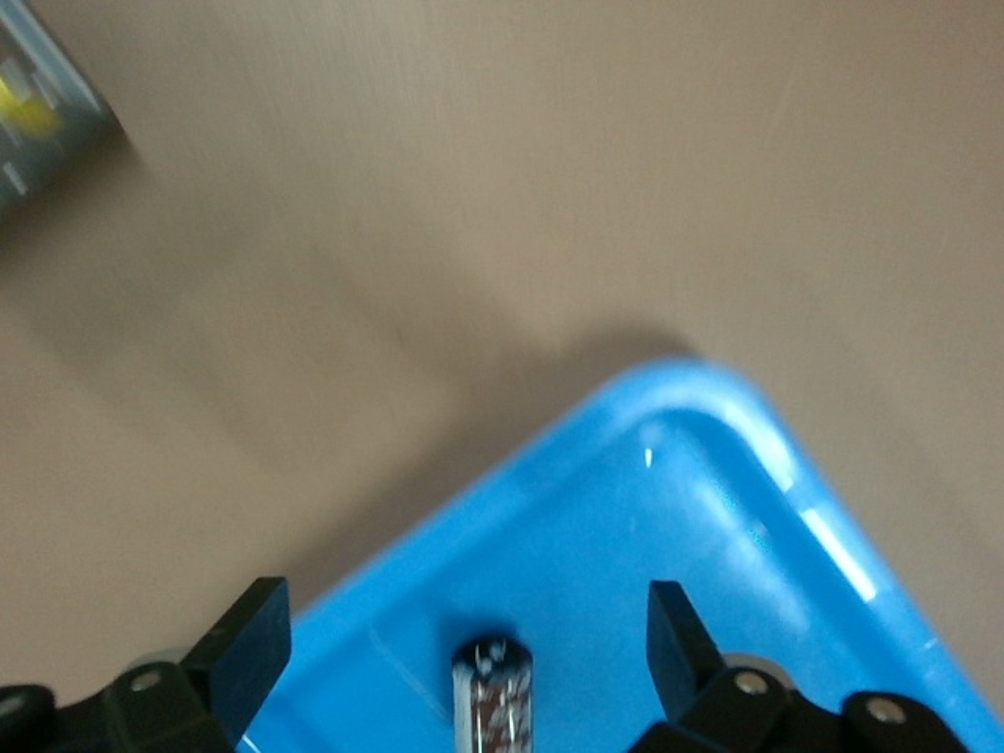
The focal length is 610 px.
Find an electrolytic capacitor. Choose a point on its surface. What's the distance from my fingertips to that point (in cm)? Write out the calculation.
Where the fingertips would meet: at (468, 612), depth: about 16.4 cm
Electrolytic capacitor: at (493, 667), depth: about 22.3 cm
Forward = object depth - fingertip depth = 22.3 - 16.4 = 5.9 cm
Right of the fingertips: about 0.5 cm
Down from the fingertips: about 4.3 cm
Distance = sqrt(forward^2 + right^2 + down^2) = sqrt(5.9^2 + 0.5^2 + 4.3^2) = 7.3 cm
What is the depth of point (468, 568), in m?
0.231
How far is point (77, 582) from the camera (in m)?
0.237
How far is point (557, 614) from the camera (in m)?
0.234
